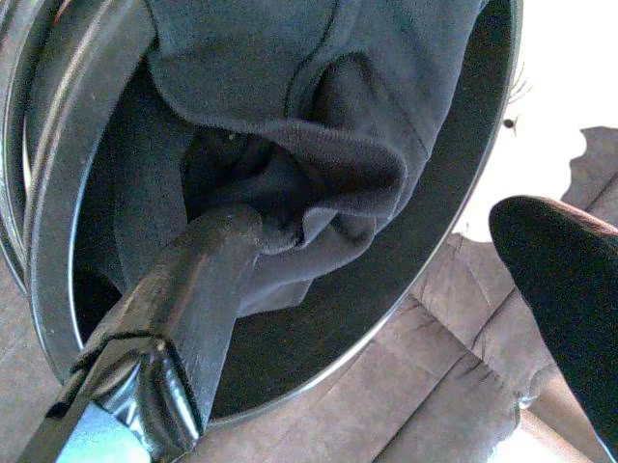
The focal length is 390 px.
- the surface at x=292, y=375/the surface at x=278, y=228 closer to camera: surface at x=278, y=228
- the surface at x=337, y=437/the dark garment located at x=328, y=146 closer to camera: dark garment located at x=328, y=146
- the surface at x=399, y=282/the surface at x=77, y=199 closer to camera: surface at x=77, y=199
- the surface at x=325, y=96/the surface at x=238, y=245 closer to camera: surface at x=238, y=245
